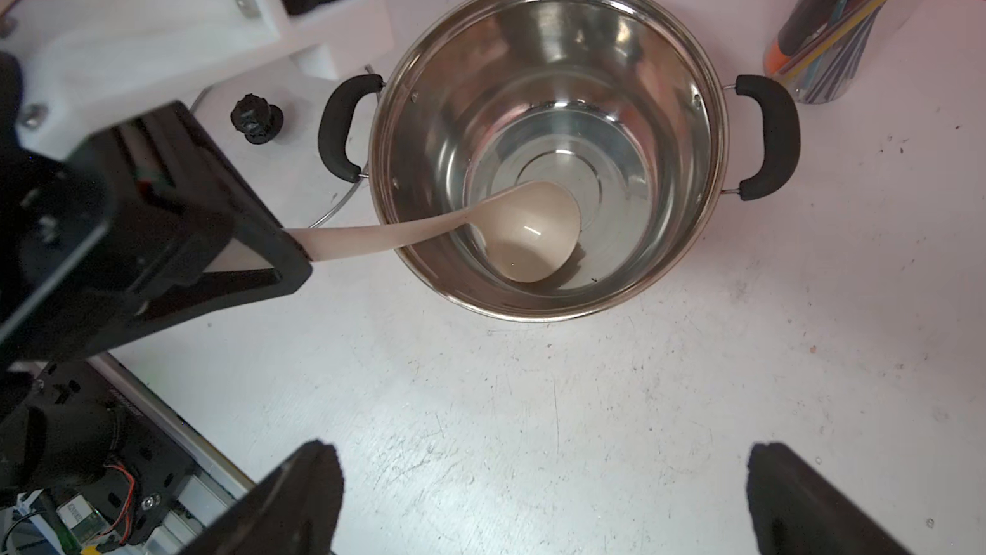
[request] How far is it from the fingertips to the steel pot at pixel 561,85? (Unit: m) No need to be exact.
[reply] 0.38 m
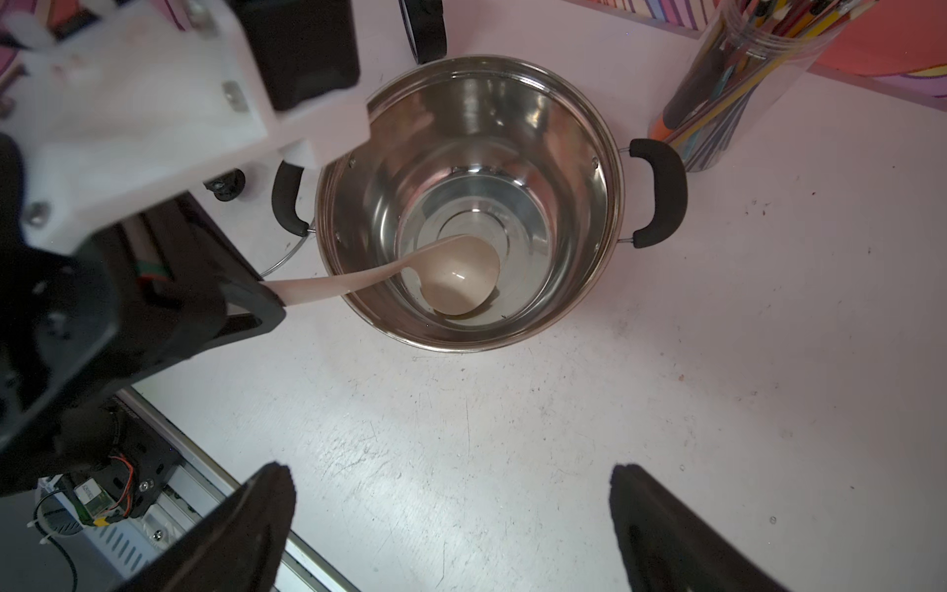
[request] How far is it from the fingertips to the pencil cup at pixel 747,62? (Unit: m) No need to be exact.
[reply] 0.37 m
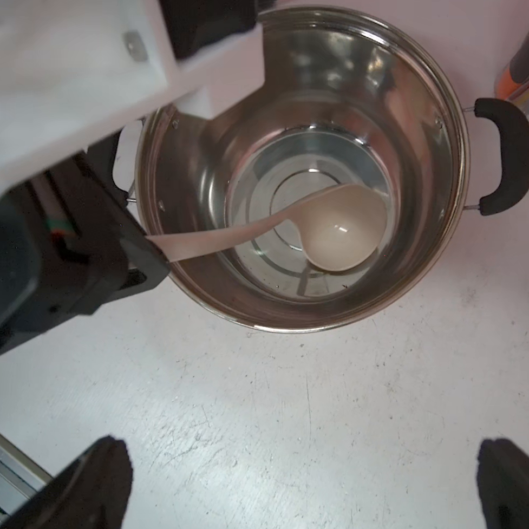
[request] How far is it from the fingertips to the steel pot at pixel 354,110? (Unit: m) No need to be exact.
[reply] 0.34 m
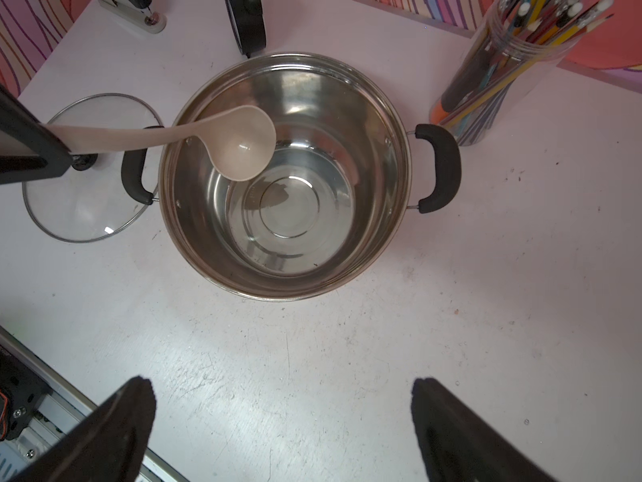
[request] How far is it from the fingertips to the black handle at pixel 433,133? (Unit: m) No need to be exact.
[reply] 0.27 m
